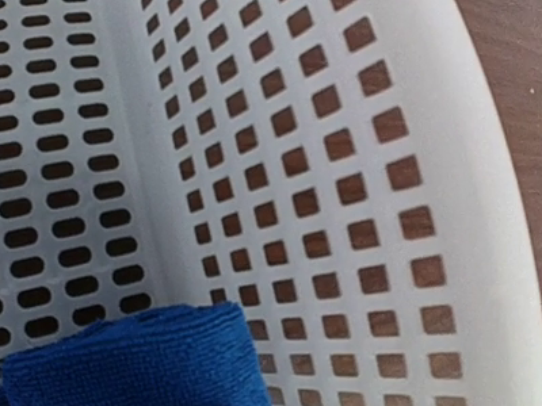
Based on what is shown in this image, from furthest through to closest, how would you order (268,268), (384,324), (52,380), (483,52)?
(483,52) > (268,268) > (384,324) > (52,380)

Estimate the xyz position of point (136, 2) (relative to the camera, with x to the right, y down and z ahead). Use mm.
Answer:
(-47, -72, 147)

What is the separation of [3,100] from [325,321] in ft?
0.393

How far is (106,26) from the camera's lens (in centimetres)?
15.1

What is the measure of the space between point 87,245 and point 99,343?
6.1cm

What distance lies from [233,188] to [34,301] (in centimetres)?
7.0

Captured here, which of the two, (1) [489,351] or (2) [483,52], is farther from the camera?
(2) [483,52]

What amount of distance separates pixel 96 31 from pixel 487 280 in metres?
0.146

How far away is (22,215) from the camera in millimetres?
126

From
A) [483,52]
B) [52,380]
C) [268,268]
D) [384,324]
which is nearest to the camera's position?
[52,380]

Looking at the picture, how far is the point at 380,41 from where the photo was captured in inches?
3.52

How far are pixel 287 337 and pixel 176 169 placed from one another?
63 millimetres

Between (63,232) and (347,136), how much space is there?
91 mm

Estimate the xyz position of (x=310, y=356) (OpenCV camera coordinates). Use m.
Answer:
(0.011, 0.040, 0.115)

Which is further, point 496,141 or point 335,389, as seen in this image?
point 335,389

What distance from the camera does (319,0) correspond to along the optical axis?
9.7 cm

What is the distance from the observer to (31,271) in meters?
0.125

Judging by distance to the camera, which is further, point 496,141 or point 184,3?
point 184,3

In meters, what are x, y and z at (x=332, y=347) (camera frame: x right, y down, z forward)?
(0.016, 0.036, 0.110)

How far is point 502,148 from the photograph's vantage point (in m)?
0.082

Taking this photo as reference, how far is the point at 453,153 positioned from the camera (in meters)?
0.083

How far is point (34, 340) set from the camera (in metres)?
0.121

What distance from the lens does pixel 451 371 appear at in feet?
0.287
